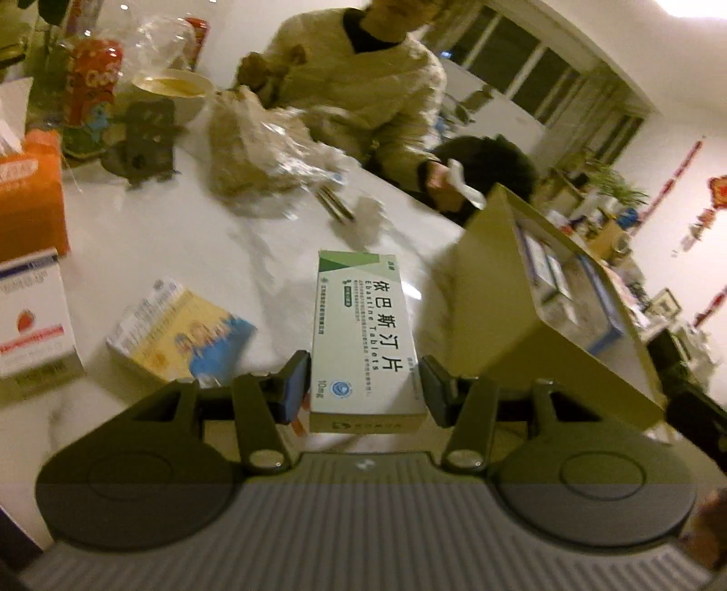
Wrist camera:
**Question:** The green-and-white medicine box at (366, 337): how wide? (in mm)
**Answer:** 47 mm

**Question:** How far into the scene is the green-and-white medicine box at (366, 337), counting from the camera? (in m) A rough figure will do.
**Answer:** 0.16 m

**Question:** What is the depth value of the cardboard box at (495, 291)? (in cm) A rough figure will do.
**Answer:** 28 cm

